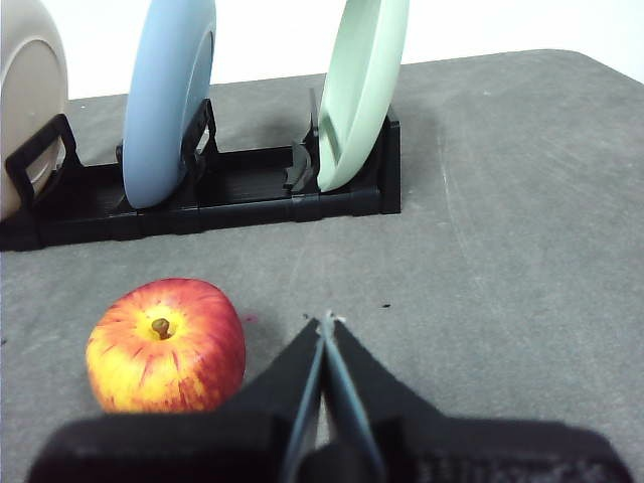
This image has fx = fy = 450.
Operator: Is the gripper going to be short of the apple even after moving 2 centimetres in the direction it points? Reply YES or NO.
Robot: YES
Operator: How much must you move, and which ways, to put your fingers on the plate at 171,77?
Robot: 10.0 centimetres left; 6.4 centimetres up; 19.2 centimetres forward
Operator: how to center the jaws on the apple? left or right, up or down, how much
Robot: 7.0 centimetres left; 4.3 centimetres down
